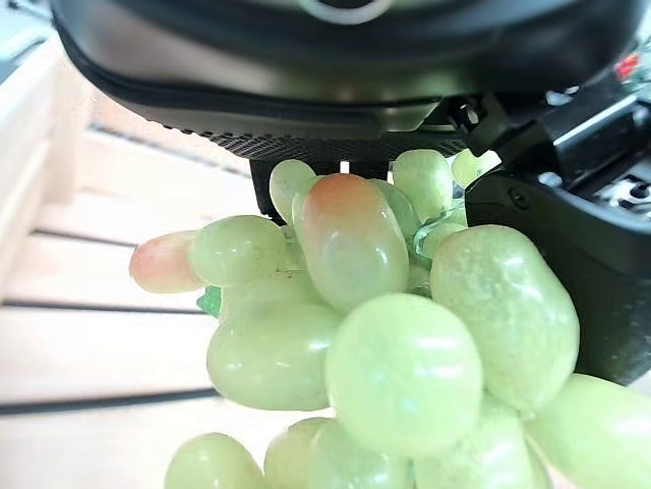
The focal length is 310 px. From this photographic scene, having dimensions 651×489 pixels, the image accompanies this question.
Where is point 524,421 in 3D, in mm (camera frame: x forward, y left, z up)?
(63, -37, -34)

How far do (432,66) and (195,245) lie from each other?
2.67 inches

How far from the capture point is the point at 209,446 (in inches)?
2.80

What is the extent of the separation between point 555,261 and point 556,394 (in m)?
0.027

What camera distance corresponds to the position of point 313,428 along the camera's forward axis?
68mm

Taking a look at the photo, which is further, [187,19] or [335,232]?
[335,232]

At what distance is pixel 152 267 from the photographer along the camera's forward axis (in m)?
0.088

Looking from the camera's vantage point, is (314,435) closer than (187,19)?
No

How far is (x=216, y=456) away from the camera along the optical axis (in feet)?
0.227

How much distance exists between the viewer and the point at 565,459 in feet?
0.195

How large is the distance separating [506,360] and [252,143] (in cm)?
7.4

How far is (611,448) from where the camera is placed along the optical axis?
5.8 centimetres

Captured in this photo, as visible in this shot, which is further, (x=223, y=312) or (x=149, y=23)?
(x=223, y=312)

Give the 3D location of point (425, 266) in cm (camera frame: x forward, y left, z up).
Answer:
(8.3, -2.2, -0.3)

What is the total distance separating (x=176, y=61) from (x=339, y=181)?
0.126ft

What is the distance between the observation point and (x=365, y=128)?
62mm

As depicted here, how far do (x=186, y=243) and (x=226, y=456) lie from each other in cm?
5.5

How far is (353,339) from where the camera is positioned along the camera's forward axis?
0.187 feet

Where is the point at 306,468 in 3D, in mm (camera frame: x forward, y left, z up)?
(63, 7, -44)

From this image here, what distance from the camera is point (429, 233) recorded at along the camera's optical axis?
90 millimetres

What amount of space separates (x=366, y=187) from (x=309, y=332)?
0.036 m
